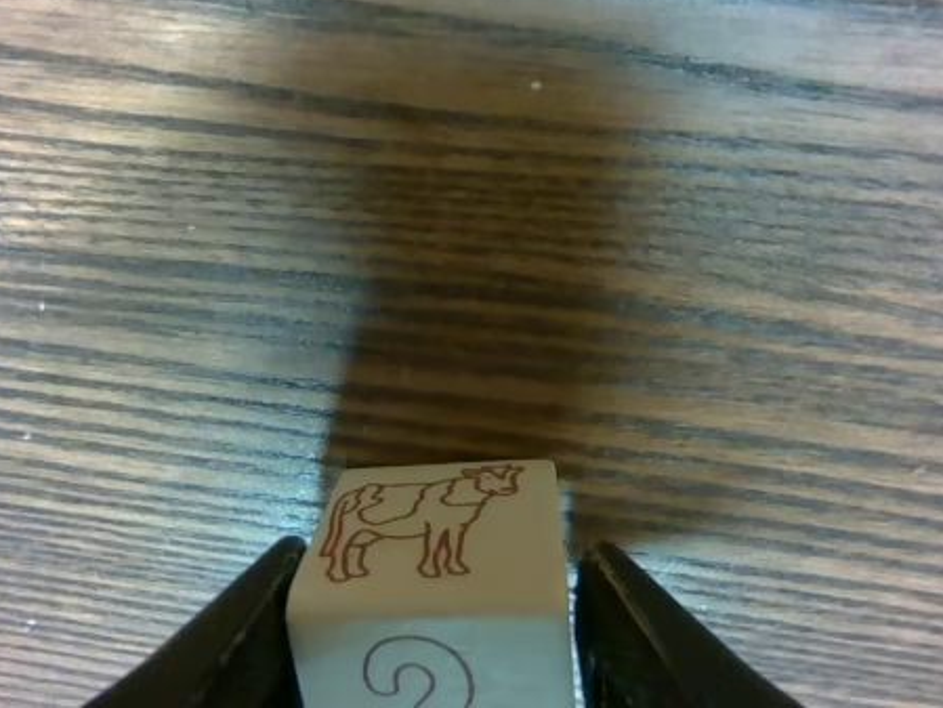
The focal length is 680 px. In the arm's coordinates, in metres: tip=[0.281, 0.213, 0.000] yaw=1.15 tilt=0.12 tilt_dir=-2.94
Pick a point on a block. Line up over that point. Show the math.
Block: at (431, 582)
Going straight down, the gripper lands at: (440, 577)
Offset right in the image ≈ 0.000 m
Offset up in the image ≈ 0.012 m
Image right, in the arm's axes = (cos(yaw), sin(yaw)) = (cos(1.15), sin(1.15)) = (0.408, 0.913)
Image up, in the arm's axes = (-sin(yaw), cos(yaw)) = (-0.913, 0.408)
Move = offset right × image right + offset up × image up = 0.000 × (0.408, 0.913) + 0.012 × (-0.913, 0.408) = (-0.011, 0.005) m
Goal = tip + move = (0.281, 0.213) + (-0.011, 0.005) = (0.270, 0.218) m
Length of the move = √((-0.011)² + 0.005²) = 0.012 m
Already lined up (within 0.02 m)? 0.012 < 0.02, so yes
